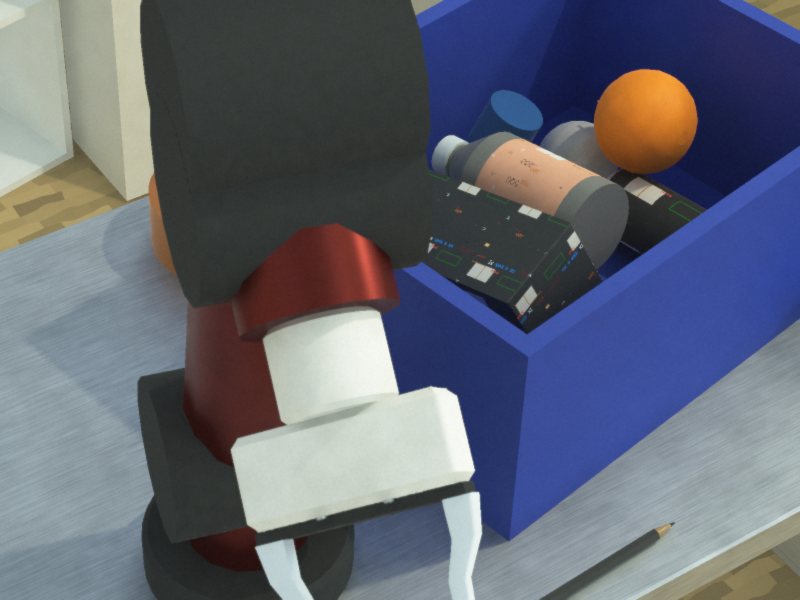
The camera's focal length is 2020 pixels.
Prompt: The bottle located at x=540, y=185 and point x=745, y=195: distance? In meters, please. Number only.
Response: 0.14

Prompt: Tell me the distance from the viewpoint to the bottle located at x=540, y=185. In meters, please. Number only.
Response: 1.39

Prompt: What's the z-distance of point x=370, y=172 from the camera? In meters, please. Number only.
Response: 0.94

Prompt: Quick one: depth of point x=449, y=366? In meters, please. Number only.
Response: 1.29

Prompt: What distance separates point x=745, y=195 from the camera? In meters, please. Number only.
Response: 1.34

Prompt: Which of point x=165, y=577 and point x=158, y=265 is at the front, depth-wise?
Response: point x=165, y=577

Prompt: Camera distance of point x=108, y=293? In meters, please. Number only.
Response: 1.50

